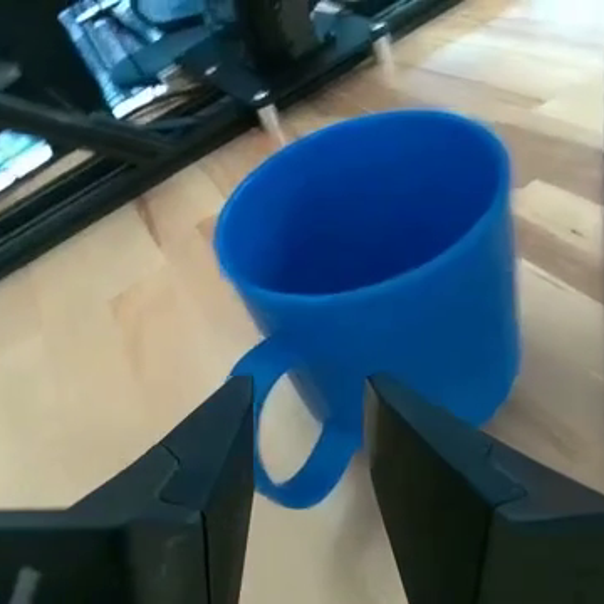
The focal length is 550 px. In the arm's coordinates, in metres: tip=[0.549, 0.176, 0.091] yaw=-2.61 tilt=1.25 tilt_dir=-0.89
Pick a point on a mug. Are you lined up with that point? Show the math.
Mug: at (363, 242)
Going straight down, the gripper lands at: (424, 582)
Offset right in the image ≈ 0.011 m (measured in the arm's xy plane; from this camera angle, the point appears left of the landing spot)
Offset up in the image ≈ 0.105 m
Image right, in the arm's axes = (cos(yaw), sin(yaw)) = (cos(-2.61), sin(-2.61)) = (-0.862, -0.507)
Image up, in the arm's axes = (-sin(yaw), cos(yaw)) = (0.507, -0.862)
Move = offset right × image right + offset up × image up = 0.011 × (-0.862, -0.507) + 0.105 × (0.507, -0.862) = (0.044, -0.096) m
New position = tip + move = (0.549, 0.176) + (0.044, -0.096) = (0.593, 0.080) m
Length of the move = √(0.044² + (-0.096)²) = 0.106 m
Lined up (within 0.02 m)? 0.106 ≥ 0.02, so no
